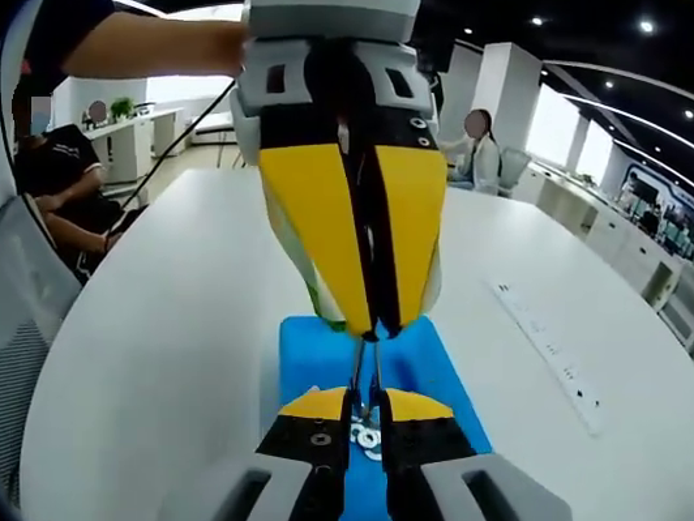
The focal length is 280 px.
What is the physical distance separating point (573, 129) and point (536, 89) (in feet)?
5.785

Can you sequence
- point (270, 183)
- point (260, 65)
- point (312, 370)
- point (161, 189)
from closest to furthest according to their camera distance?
point (270, 183) < point (260, 65) < point (312, 370) < point (161, 189)

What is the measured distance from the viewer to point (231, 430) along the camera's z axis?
165 mm

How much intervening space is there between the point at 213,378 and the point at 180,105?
4.655 metres

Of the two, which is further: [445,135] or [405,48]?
[445,135]

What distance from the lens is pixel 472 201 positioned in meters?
0.719

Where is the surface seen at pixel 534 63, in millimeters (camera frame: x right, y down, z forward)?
(2697, -2991, 2586)

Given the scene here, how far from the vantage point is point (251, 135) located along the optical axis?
0.242 ft

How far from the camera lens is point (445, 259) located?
0.416 m

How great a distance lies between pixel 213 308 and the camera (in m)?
0.264

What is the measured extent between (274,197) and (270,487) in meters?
0.068

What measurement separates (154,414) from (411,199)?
0.238 m

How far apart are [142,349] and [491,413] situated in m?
0.333

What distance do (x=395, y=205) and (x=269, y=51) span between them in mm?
92

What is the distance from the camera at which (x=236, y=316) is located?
0.860 feet

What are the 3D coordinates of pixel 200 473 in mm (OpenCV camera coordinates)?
(-107, 146, 129)

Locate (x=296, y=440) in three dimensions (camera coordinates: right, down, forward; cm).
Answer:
(-1.6, 5.2, 6.7)

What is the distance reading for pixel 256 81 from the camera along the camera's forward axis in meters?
0.079

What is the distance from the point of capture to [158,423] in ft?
0.491

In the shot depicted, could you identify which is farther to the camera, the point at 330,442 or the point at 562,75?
the point at 562,75

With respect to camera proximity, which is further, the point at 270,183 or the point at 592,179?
the point at 592,179

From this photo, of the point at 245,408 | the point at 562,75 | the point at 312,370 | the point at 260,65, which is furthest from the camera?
the point at 562,75

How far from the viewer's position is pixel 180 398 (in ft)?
0.572
